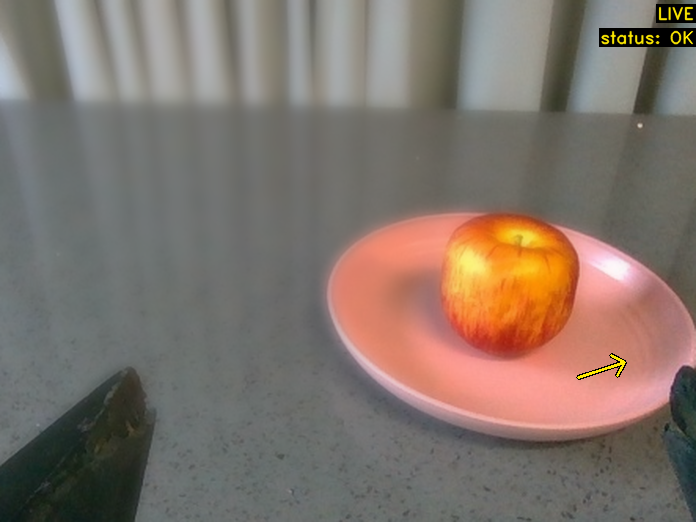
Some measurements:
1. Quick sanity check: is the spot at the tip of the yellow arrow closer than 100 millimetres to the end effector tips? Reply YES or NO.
NO
